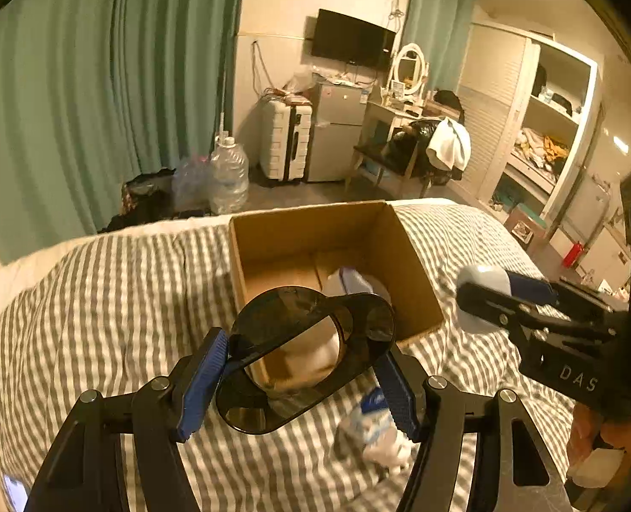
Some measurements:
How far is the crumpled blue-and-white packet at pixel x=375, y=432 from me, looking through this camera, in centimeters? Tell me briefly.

The depth is 23.3 cm.

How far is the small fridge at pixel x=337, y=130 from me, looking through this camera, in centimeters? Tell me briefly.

The depth is 177.4 cm.

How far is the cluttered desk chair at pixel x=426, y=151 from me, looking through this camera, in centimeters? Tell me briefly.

The depth is 121.7 cm.

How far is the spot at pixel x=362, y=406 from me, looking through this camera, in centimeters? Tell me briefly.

The depth is 27.5 cm.

